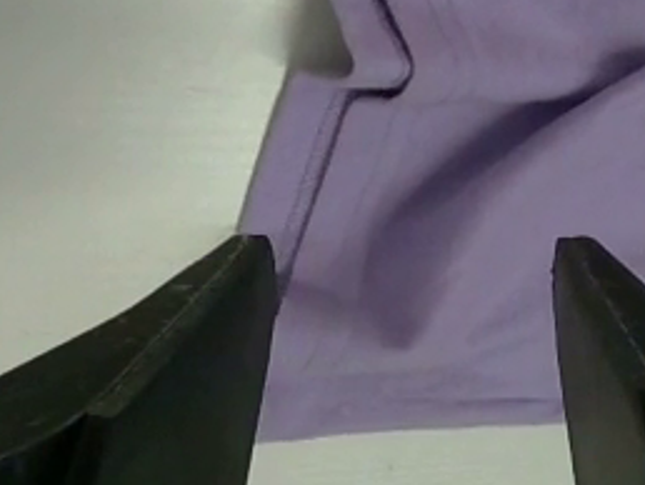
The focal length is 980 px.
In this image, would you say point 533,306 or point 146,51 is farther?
point 533,306

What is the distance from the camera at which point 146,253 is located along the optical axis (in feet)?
0.844

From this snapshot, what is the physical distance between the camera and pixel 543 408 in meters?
0.329

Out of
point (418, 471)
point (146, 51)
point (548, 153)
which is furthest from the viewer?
point (418, 471)

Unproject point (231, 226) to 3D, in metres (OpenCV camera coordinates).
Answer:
(-0.023, -0.005, 0.260)

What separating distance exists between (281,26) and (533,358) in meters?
0.142

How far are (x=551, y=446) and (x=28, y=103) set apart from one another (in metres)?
0.213

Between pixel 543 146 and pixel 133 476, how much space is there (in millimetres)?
195

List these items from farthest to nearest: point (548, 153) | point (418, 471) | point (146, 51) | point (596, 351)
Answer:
point (418, 471) > point (548, 153) > point (146, 51) > point (596, 351)

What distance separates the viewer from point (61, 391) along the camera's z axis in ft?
0.304

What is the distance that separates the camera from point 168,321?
11.1 centimetres

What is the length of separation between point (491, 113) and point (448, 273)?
4.4 centimetres

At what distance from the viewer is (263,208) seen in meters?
0.258

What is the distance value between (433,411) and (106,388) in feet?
0.758

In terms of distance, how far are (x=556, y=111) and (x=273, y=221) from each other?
3.28 inches

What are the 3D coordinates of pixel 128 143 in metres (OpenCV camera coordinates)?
(-0.046, -0.024, 0.240)

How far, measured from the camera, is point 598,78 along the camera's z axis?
262 millimetres

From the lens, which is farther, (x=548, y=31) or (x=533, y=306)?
(x=533, y=306)

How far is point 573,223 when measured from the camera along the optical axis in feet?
0.936

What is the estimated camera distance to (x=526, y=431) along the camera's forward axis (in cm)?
33.6

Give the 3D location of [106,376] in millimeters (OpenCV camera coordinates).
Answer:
(-20, 12, 96)

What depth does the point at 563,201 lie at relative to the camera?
0.279 m

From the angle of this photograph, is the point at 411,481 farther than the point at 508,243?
Yes
